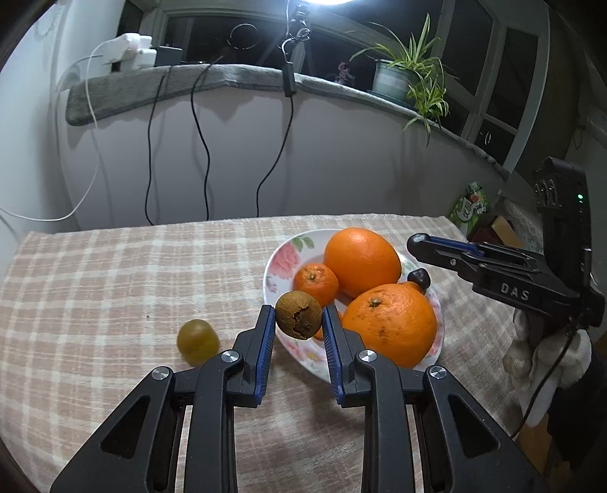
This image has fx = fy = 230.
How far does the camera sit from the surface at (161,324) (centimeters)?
about 16.6 cm
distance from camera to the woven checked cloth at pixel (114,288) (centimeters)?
about 17.3 cm
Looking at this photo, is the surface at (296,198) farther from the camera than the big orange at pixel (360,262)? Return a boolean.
true
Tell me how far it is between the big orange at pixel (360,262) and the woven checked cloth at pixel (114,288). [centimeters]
about 23.5 cm
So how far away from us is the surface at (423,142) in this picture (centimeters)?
about 51.4 cm
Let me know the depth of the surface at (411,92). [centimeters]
about 36.4 cm
